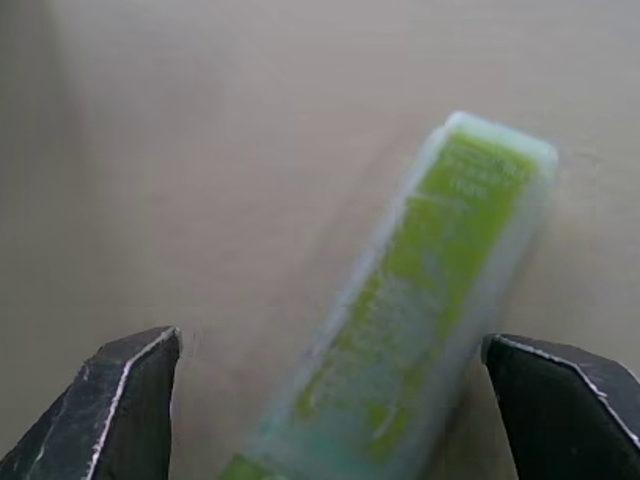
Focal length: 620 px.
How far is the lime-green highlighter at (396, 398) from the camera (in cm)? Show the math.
Real size ≈ 2.4 cm
Edge pixels: (315, 348), (443, 428)
Size in the image = √((443 − 315)² + (428 − 348)²) = 151 px
Depth = focal length × real size ÷ size in the image = 620 × 2.4 ÷ 151 = 9.9 cm
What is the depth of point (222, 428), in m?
0.108
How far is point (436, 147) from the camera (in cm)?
11.8
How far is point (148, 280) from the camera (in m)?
0.123
